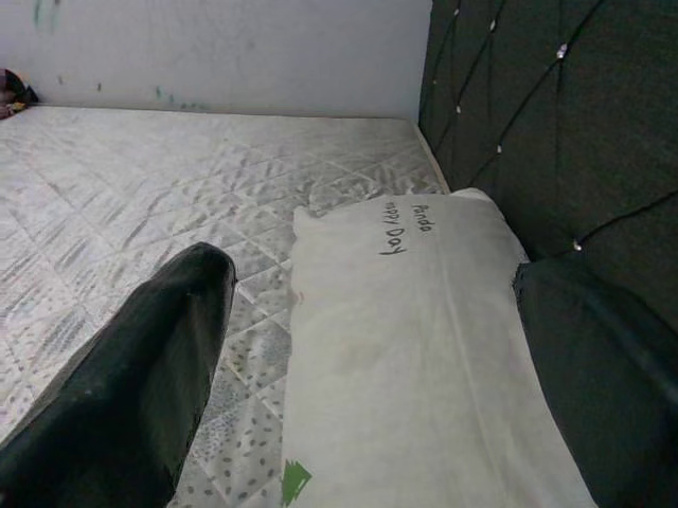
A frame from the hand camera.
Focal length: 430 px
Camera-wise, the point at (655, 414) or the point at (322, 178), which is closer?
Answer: point at (655, 414)
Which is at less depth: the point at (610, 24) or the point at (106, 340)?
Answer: point at (106, 340)
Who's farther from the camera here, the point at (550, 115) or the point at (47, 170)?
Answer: point at (47, 170)
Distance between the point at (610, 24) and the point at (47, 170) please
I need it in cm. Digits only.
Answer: 112.5
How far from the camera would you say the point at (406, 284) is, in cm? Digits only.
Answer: 46.1
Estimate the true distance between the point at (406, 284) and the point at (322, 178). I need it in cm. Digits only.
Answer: 62.5
